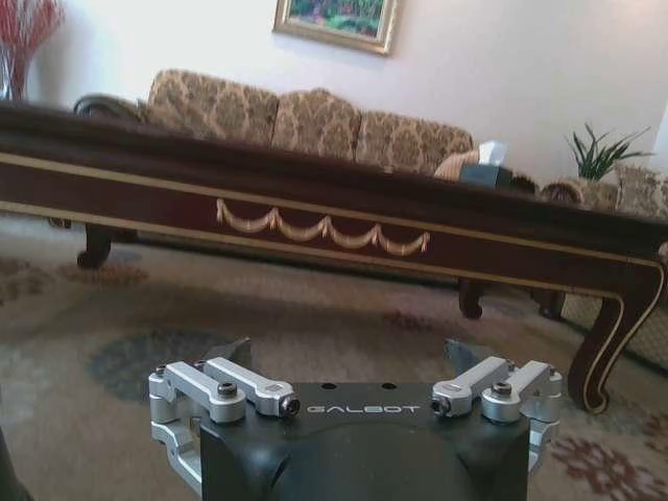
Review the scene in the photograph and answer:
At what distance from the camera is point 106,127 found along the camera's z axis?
29.31 inches

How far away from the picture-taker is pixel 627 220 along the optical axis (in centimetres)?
90.3

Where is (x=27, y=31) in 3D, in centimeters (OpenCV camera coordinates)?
(-177.2, -130.1, 239.4)

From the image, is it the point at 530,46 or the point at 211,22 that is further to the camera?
the point at 530,46

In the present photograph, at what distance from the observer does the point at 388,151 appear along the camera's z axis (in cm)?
254.3

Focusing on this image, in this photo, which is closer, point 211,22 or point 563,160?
point 211,22

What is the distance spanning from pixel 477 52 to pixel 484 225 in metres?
2.448

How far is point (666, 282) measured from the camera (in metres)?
0.980

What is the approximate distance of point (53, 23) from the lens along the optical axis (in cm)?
245.2

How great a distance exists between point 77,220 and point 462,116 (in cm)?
270.0

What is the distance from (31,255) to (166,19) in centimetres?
184.0

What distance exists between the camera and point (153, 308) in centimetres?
122.5

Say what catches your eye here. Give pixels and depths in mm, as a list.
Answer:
- table [312,210]: 843 mm

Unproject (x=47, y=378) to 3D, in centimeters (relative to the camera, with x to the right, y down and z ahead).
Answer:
(-54.4, 24.3, 78.4)

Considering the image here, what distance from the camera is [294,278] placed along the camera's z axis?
1.870m

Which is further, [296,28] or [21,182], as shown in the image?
[296,28]

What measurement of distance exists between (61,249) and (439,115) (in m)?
2.433

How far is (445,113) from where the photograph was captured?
287.7 centimetres
